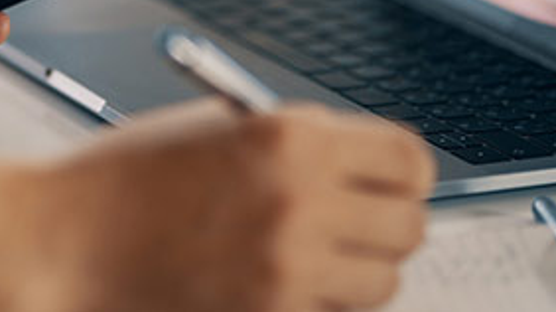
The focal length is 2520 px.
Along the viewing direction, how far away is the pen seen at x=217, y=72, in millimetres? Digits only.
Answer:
710
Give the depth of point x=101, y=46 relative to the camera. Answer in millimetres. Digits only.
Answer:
934
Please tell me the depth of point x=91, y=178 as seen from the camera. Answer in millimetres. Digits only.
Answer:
701
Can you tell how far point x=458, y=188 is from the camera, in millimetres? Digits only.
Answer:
817
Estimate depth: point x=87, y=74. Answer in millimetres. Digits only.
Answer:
903
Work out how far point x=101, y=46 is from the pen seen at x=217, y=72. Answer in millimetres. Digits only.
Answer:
225
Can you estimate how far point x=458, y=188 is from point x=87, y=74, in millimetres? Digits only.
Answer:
148
